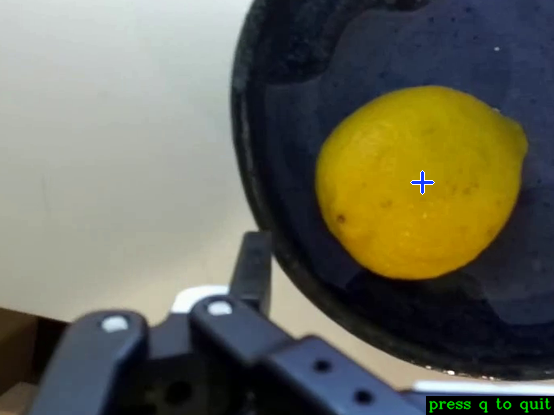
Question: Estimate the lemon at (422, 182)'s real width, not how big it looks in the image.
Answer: About 65 mm.

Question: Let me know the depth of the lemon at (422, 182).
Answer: Roughly 184 mm from the viewpoint.

